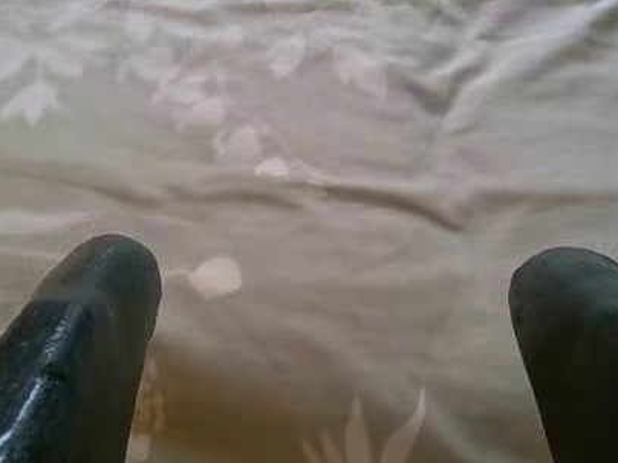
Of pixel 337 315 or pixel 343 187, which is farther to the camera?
pixel 343 187

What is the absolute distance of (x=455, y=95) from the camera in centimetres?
30.6

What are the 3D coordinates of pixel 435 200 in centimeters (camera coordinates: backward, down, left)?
(-27.0, -1.3, -5.5)

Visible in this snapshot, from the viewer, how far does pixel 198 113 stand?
0.290m

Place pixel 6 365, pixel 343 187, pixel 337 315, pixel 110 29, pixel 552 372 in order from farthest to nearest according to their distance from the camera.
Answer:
pixel 110 29 → pixel 343 187 → pixel 337 315 → pixel 552 372 → pixel 6 365

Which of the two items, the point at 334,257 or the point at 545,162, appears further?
the point at 545,162

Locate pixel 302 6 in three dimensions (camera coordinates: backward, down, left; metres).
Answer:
(-0.337, -0.123, 0.004)

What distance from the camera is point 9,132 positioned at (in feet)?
0.910

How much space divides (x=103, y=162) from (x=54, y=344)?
0.220 m

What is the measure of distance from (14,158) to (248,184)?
0.346 ft

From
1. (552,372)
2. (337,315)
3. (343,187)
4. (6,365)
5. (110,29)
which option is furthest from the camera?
(110,29)

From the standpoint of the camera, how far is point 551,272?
0.093 m

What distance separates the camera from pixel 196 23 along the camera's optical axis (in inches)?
12.82

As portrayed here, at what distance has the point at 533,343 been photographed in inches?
3.71

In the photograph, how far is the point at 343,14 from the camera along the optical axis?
336 mm

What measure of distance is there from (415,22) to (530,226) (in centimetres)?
13.8

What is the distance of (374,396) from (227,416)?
0.182 feet

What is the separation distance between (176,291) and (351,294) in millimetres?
69

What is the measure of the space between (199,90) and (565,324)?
246 millimetres

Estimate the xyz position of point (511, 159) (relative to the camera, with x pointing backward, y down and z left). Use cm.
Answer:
(-28.5, -3.3, -9.3)

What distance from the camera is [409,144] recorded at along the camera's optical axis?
0.939 ft

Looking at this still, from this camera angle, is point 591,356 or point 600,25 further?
point 600,25

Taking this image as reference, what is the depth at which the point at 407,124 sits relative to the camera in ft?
0.963
